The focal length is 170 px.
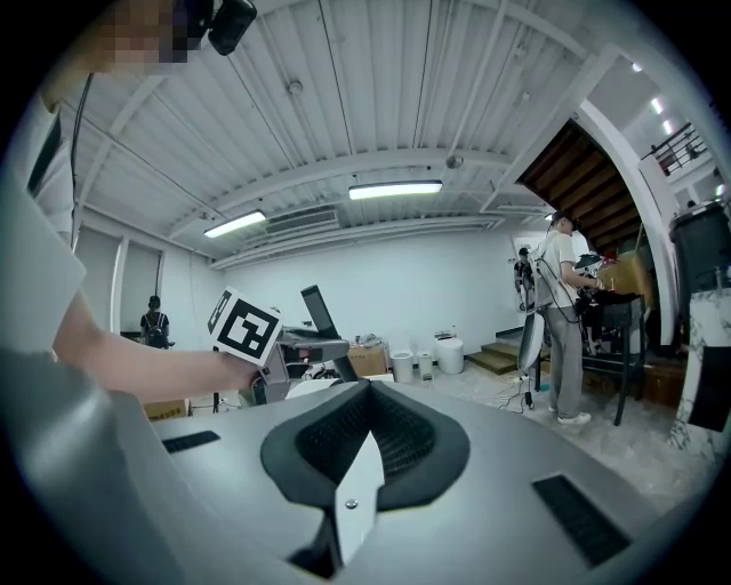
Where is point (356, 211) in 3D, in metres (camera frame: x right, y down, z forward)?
(-0.296, -2.032, 4.339)

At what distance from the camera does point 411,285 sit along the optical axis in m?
4.60

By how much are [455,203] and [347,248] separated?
10.872 ft

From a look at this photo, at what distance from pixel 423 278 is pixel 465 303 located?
140.1 centimetres

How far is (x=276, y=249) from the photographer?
4.41 m

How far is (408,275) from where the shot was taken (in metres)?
4.64

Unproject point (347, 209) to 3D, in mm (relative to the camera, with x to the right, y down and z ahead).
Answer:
(-523, -2043, 4213)

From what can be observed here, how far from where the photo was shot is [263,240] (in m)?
4.39

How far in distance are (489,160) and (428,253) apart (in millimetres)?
2742

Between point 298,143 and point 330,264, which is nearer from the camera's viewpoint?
point 298,143

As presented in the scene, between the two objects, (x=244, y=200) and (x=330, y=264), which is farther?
(x=330, y=264)

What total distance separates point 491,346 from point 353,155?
5.39m

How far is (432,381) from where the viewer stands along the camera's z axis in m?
3.27

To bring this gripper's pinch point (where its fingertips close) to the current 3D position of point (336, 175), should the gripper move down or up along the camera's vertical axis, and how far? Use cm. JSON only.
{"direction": "up", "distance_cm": 209.9}

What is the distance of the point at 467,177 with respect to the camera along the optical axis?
3296mm

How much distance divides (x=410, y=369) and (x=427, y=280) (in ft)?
7.76

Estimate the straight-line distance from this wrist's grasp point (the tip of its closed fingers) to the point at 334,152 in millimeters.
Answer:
3443

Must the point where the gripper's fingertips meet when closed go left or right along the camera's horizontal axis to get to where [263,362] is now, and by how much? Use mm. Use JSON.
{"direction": "left", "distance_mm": 155}

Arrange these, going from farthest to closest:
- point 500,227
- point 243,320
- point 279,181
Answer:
point 500,227
point 279,181
point 243,320

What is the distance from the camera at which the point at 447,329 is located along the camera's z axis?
4379 mm

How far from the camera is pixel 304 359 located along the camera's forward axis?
1.010ft

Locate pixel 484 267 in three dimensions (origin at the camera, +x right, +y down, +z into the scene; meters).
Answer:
(3.472, -0.630, 4.582)

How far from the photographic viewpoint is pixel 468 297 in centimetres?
447.7

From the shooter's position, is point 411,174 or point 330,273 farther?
point 330,273

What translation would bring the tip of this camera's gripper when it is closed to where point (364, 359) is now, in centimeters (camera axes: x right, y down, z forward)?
(-5.6, 132.1, 314.3)

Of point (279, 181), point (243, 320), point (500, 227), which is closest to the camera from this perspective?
point (243, 320)

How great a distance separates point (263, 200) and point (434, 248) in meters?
4.54
